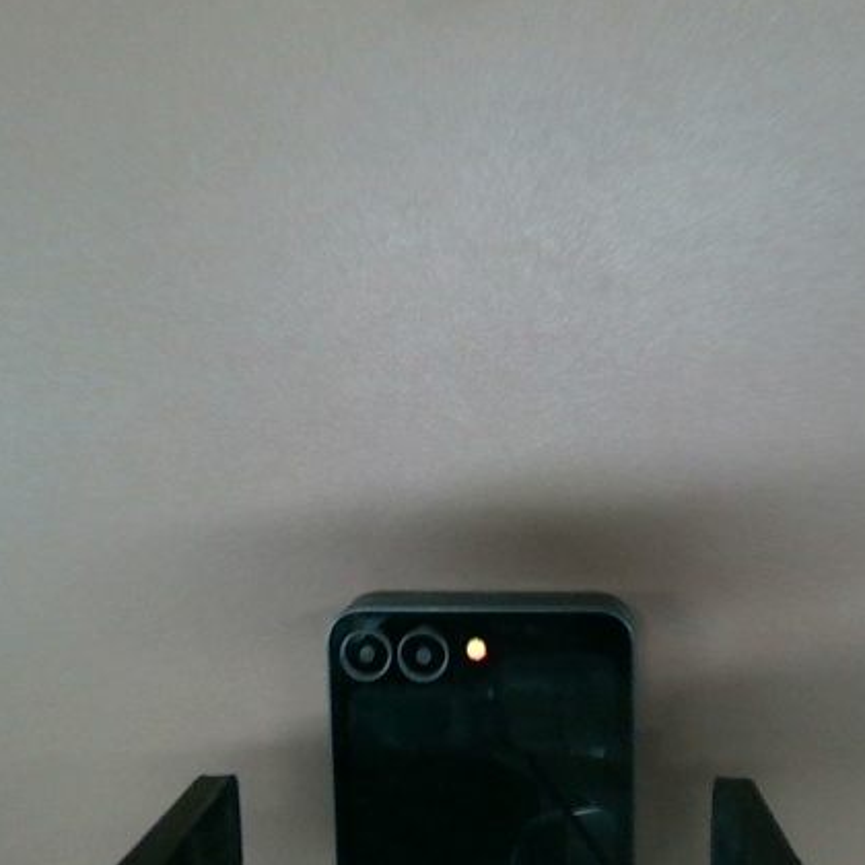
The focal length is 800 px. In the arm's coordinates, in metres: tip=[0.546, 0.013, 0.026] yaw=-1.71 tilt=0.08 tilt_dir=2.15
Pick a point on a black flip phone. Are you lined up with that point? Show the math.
Black flip phone: pixel (482, 785)
Going straight down, the gripper lands at: (482, 777)
Error right in the image ≈ 0.000 m
Error up in the image ≈ -0.002 m
Image right, in the arm's axes = (cos(yaw), sin(yaw)) = (cos(-1.71), sin(-1.71)) = (-0.139, -0.990)
Image up, in the arm's axes = (-sin(yaw), cos(yaw)) = (0.990, -0.139)
Move = error right × image right + error up × image up = 0.000 × (-0.139, -0.990) + (-0.002) × (0.990, -0.139) = (-0.002, 0.000) m
New position = tip + move = (0.546, 0.013) + (-0.002, 0.000) = (0.544, 0.013) m
Distance to move = √((-0.002)² + 0.000²) = 0.002 m
Lined up (within 0.02 m)? 0.002 < 0.02, so yes
